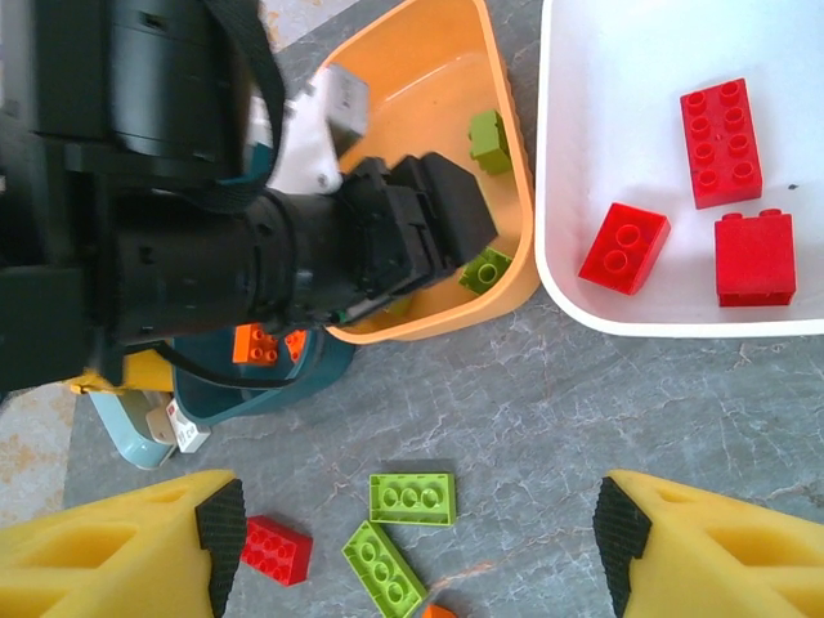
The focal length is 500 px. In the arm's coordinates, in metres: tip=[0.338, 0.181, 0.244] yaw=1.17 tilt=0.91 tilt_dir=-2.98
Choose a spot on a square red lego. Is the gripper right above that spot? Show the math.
Square red lego: pixel (753, 245)
Where the gripper would land: (652, 463)
Offset right in the image ~ 0.064 m
Offset up in the image ~ 0.103 m
Image right, in the arm's axes = (cos(yaw), sin(yaw)) = (cos(1.17), sin(1.17)) = (0.390, 0.921)
Image up, in the arm's axes = (-sin(yaw), cos(yaw)) = (-0.921, 0.390)
Move = offset right * image right + offset up * image up = 0.064 * (0.390, 0.921) + 0.103 * (-0.921, 0.390) = (-0.070, 0.099) m
Target = tip + move = (0.338, 0.181) + (-0.070, 0.099) = (0.268, 0.280) m
Length of the move = sqrt((-0.070)**2 + 0.099**2) = 0.121 m
Lined up (within 0.02 m)? 0.121 >= 0.02, so no
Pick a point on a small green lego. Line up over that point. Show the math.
Small green lego: pixel (390, 582)
Where the gripper would land: (652, 463)
Offset right in the image ~ -0.167 m
Offset up in the image ~ -0.077 m
Image right, in the arm's axes = (cos(yaw), sin(yaw)) = (cos(1.17), sin(1.17)) = (0.390, 0.921)
Image up, in the arm's axes = (-sin(yaw), cos(yaw)) = (-0.921, 0.390)
Move = offset right * image right + offset up * image up = -0.167 * (0.390, 0.921) + (-0.077) * (-0.921, 0.390) = (0.006, -0.184) m
Target = tip + move = (0.338, 0.181) + (0.006, -0.184) = (0.344, -0.003) m
Length of the move = sqrt(0.006**2 + (-0.184)**2) = 0.184 m
Lined up before the move (within 0.02 m)? 0.184 >= 0.02, so no
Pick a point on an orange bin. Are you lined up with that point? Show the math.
Orange bin: pixel (430, 65)
Where the gripper would land: (652, 463)
Offset right in the image ~ -0.127 m
Offset up in the image ~ 0.309 m
Image right, in the arm's axes = (cos(yaw), sin(yaw)) = (cos(1.17), sin(1.17)) = (0.390, 0.921)
Image up, in the arm's axes = (-sin(yaw), cos(yaw)) = (-0.921, 0.390)
Move = offset right * image right + offset up * image up = -0.127 * (0.390, 0.921) + 0.309 * (-0.921, 0.390) = (-0.334, 0.004) m
Target = tip + move = (0.338, 0.181) + (-0.334, 0.004) = (0.004, 0.185) m
Length of the move = sqrt((-0.334)**2 + 0.004**2) = 0.334 m
Lined up (within 0.02 m)? 0.334 >= 0.02, so no
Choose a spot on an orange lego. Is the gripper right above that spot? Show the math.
Orange lego: pixel (255, 348)
Where the gripper would land: (652, 463)
Offset right in the image ~ -0.297 m
Offset up in the image ~ 0.090 m
Image right, in the arm's axes = (cos(yaw), sin(yaw)) = (cos(1.17), sin(1.17)) = (0.390, 0.921)
Image up, in the arm's axes = (-sin(yaw), cos(yaw)) = (-0.921, 0.390)
Move = offset right * image right + offset up * image up = -0.297 * (0.390, 0.921) + 0.090 * (-0.921, 0.390) = (-0.199, -0.238) m
Target = tip + move = (0.338, 0.181) + (-0.199, -0.238) = (0.139, -0.057) m
Length of the move = sqrt((-0.199)**2 + (-0.238)**2) = 0.310 m
Lined up (within 0.02 m)? 0.310 >= 0.02, so no
